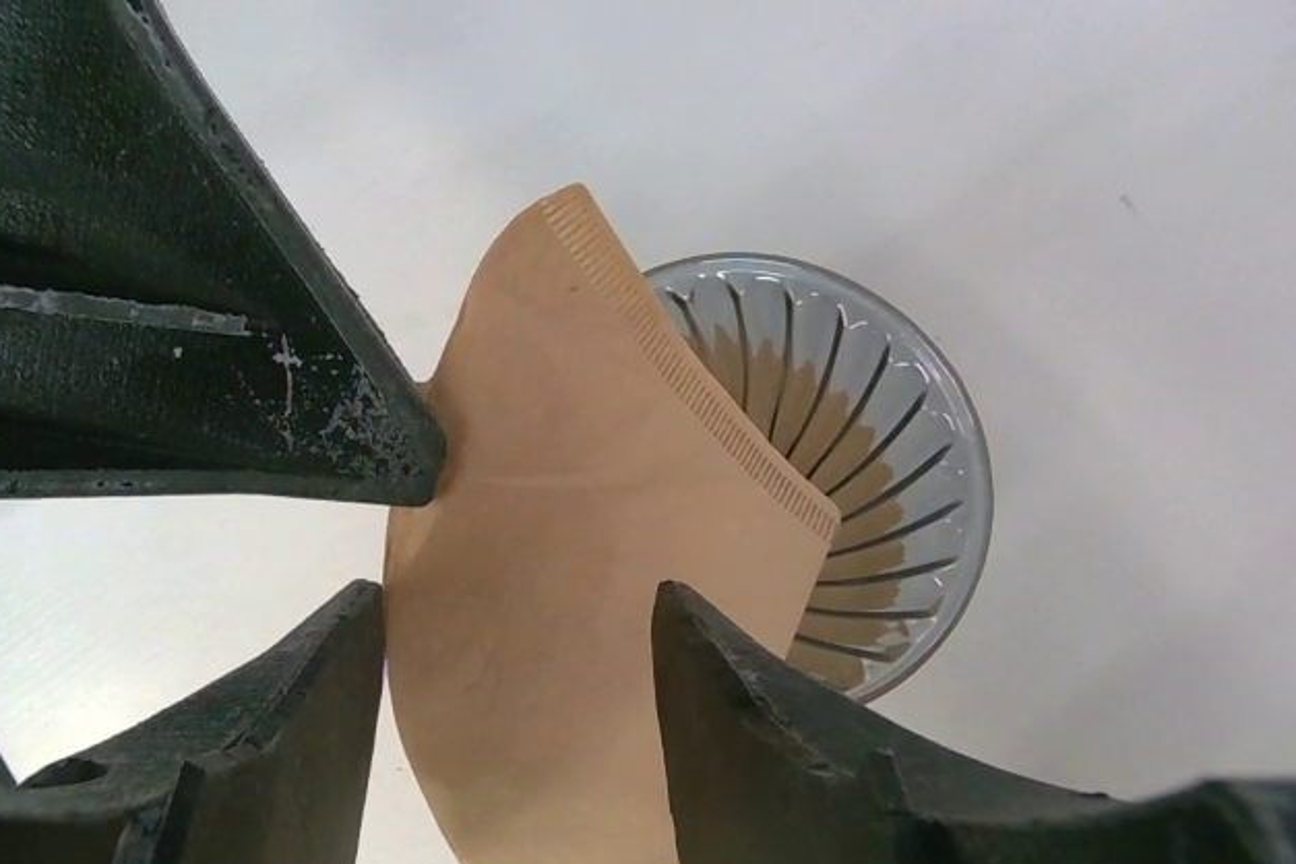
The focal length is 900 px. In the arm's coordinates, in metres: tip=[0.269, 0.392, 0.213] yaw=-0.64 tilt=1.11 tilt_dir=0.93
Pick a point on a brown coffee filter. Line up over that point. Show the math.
Brown coffee filter: pixel (621, 486)
Going straight down, the gripper lands at: (518, 597)
Gap right in the image ≈ 0.018 m
Gap up in the image ≈ 0.020 m
Image right, in the arm's axes = (cos(yaw), sin(yaw)) = (cos(-0.64), sin(-0.64)) = (0.802, -0.597)
Image up, in the arm's axes = (-sin(yaw), cos(yaw)) = (0.597, 0.802)
Move = gap right · image right + gap up · image up = 0.018 · (0.802, -0.597) + 0.020 · (0.597, 0.802) = (0.026, 0.005) m
New position = tip + move = (0.269, 0.392) + (0.026, 0.005) = (0.295, 0.397) m
Distance to move = √(0.026² + 0.005²) = 0.026 m
Lined up before the move (within 0.02 m)? 0.026 ≥ 0.02, so no
